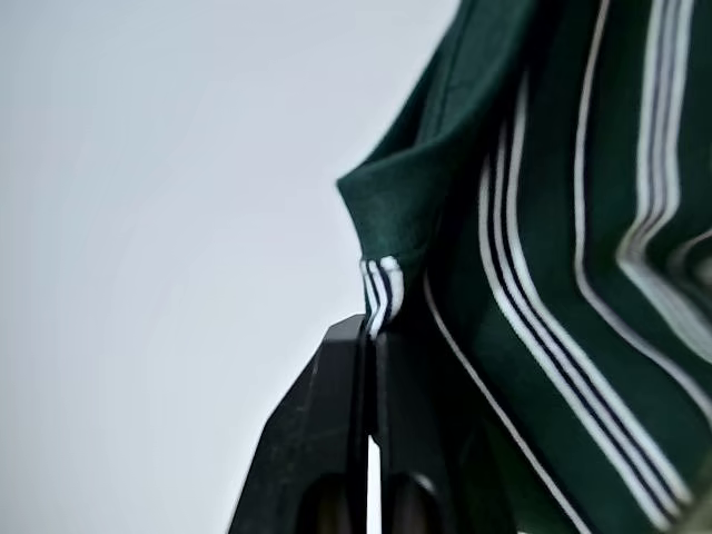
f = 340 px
<question>Compare the depth of point x=629, y=225 and point x=340, y=385; which is closer to the camera?</question>
<answer>point x=340, y=385</answer>
<question>Which has more distance from the camera: point x=314, y=438 or point x=695, y=42?</question>
<answer>point x=695, y=42</answer>
<question>Point x=626, y=186 — depth? (in cm) Leave out the unit.</question>
<answer>12.0</answer>
<question>Is point x=691, y=369 nearer than 8 cm to the camera or not?</question>
<answer>no</answer>
